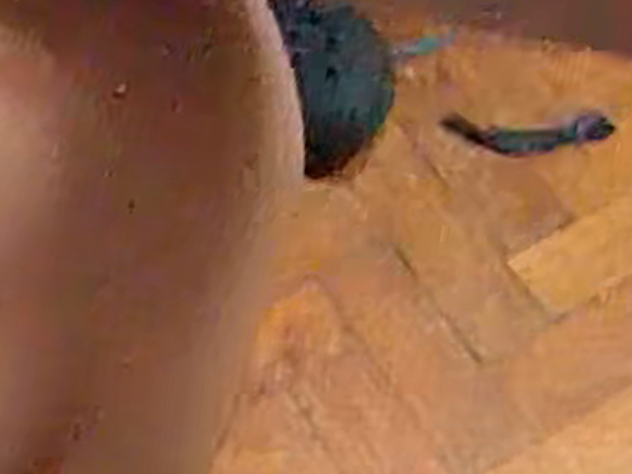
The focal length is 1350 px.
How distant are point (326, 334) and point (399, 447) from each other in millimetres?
70

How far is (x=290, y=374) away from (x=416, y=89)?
0.20m

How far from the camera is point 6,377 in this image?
0.24 m

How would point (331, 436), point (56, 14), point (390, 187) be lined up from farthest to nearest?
1. point (390, 187)
2. point (331, 436)
3. point (56, 14)

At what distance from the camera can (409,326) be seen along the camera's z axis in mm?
707

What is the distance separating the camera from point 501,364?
0.70 metres

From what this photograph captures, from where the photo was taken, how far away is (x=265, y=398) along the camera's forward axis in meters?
0.68

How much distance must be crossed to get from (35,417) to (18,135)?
64mm

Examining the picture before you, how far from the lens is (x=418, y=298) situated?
0.71 m

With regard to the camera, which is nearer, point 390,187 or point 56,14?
point 56,14

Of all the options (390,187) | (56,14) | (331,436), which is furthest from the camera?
(390,187)

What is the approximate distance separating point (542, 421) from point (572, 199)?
132mm

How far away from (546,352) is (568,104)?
15.2cm

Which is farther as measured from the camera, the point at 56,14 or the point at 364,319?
the point at 364,319

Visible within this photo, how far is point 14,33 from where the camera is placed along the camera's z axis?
198 mm

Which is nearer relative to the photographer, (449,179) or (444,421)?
(444,421)

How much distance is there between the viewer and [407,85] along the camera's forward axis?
2.600ft

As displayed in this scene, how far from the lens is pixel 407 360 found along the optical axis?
698 mm

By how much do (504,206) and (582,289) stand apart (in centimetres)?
6.2

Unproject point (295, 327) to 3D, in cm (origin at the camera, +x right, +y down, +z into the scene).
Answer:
(-1.1, 4.7, 69.9)

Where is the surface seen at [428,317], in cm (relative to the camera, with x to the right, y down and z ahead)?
(5.8, 4.2, 71.1)

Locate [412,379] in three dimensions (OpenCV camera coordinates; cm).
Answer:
(4.9, 7.2, 69.3)

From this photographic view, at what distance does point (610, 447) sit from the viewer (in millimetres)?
668
